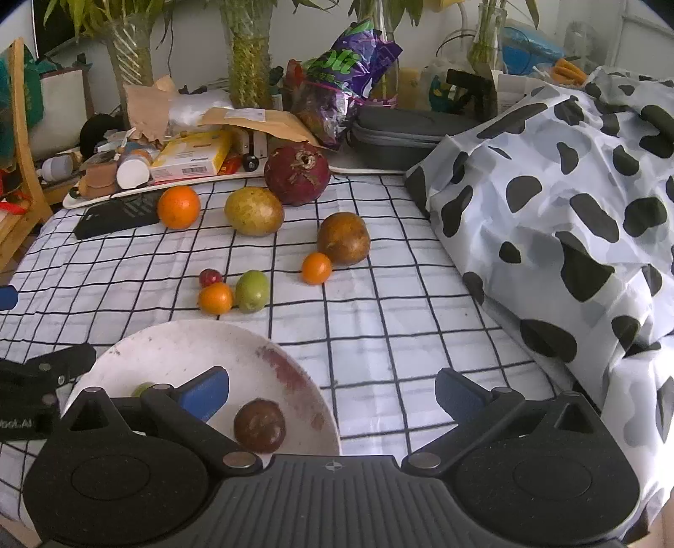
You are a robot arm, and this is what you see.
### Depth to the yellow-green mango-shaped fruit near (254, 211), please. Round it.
Looks like 29cm.

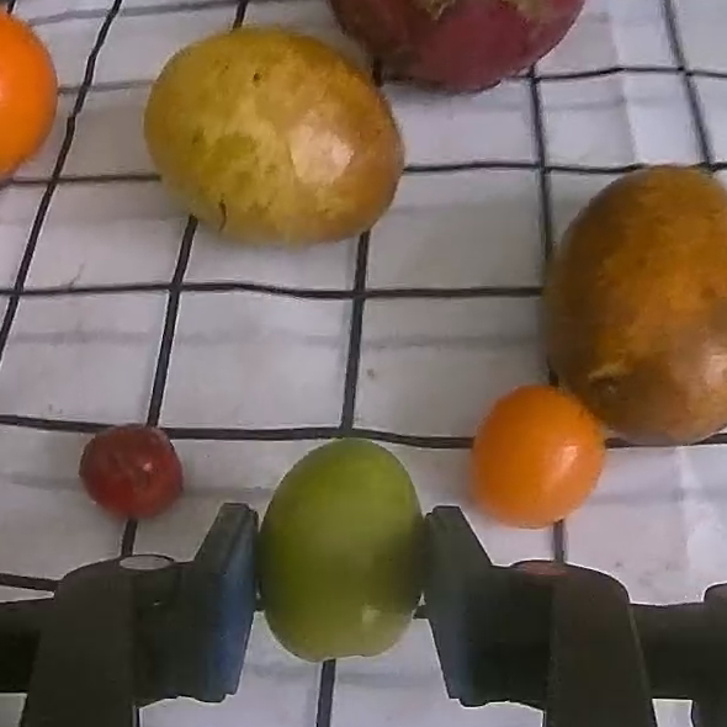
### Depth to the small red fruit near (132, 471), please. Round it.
Looks like 19cm.

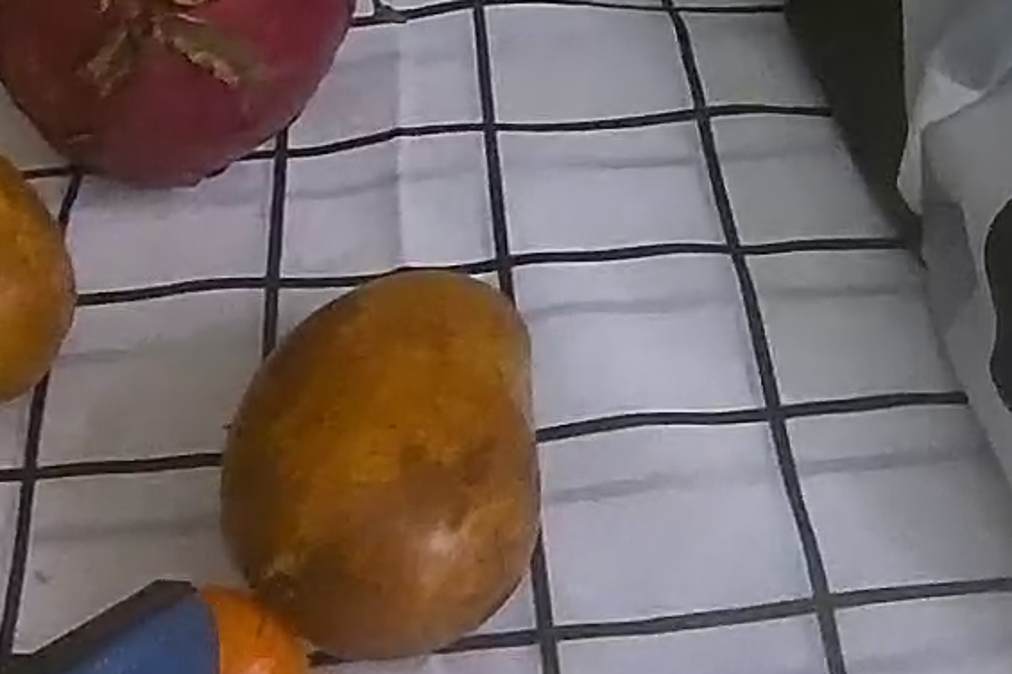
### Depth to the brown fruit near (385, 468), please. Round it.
Looks like 19cm.

